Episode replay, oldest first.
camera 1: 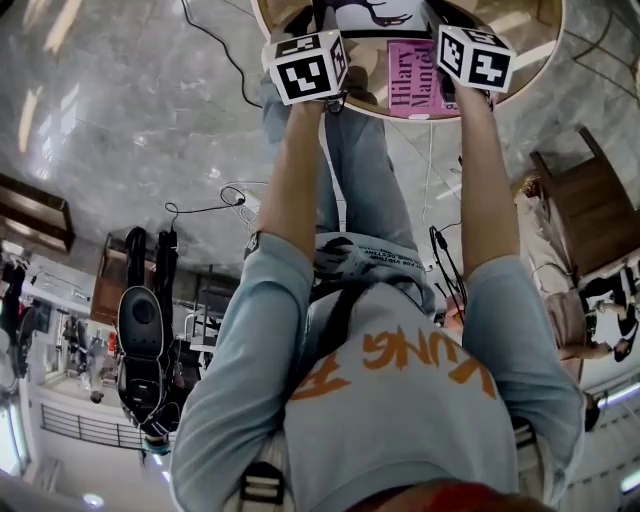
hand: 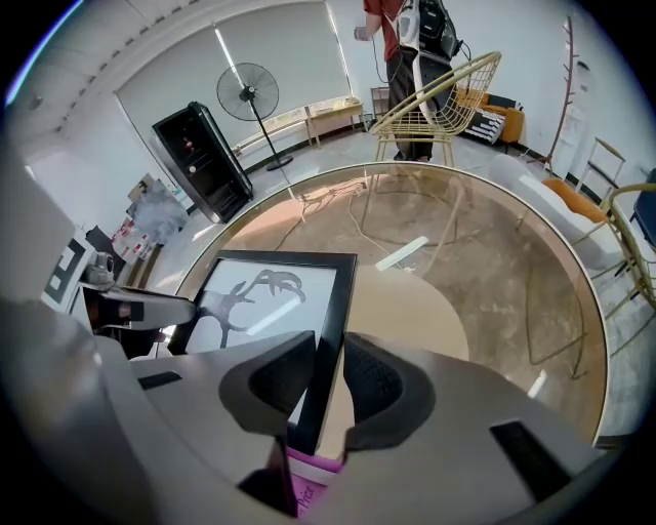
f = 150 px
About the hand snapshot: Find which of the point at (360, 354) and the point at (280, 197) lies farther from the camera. The point at (280, 197).
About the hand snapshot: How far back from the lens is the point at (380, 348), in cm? Around 8.1 centimetres.
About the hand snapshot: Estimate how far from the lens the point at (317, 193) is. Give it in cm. Around 28.7 centimetres.
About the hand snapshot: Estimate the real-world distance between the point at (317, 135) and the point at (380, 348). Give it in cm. Around 249.9 centimetres.
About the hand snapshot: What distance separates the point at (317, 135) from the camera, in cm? Around 184.5 centimetres.
